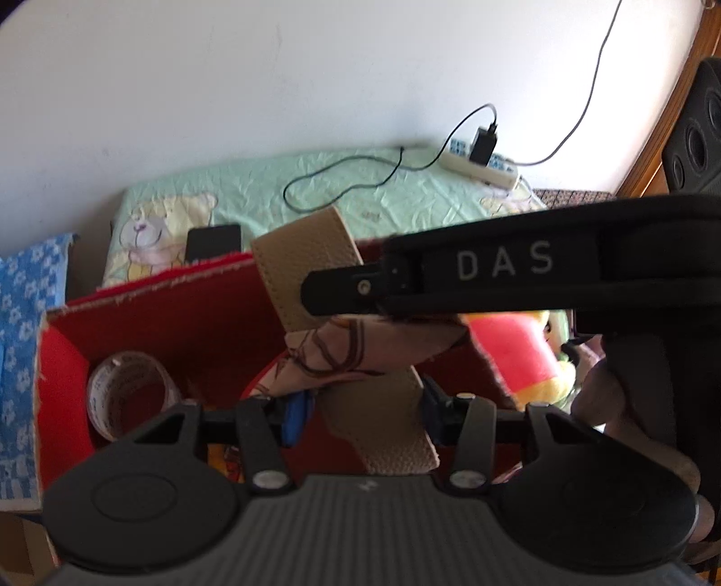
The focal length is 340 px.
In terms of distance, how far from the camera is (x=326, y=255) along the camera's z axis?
14.3 cm

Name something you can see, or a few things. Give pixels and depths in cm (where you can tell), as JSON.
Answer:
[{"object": "red-and-cream patterned scarf", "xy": [356, 352]}, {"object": "tan leather strap", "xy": [307, 271], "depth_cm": 14.2}, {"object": "power strip", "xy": [482, 165], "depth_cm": 59.1}, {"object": "open red box", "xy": [180, 325], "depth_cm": 23.3}]

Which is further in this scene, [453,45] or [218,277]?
[453,45]

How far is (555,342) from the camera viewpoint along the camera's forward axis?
300 millimetres

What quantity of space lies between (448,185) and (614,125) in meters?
0.828

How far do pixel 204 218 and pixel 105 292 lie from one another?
0.273m

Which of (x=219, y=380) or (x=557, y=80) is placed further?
(x=557, y=80)

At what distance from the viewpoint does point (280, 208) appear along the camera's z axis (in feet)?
1.517

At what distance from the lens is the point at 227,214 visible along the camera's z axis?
17.04 inches

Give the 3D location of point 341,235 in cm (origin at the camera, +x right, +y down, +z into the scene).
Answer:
(-1.3, -2.8, 14.5)

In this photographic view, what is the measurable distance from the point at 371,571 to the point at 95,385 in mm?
285

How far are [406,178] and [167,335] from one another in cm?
47.4

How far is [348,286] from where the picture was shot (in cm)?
12.0

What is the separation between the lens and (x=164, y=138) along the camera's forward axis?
42.5 cm

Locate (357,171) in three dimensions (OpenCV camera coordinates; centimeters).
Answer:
(-2.4, -22.4, 55.5)

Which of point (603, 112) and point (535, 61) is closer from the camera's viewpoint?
point (535, 61)

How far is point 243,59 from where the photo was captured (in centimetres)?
38.6

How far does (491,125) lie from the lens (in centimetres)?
54.3
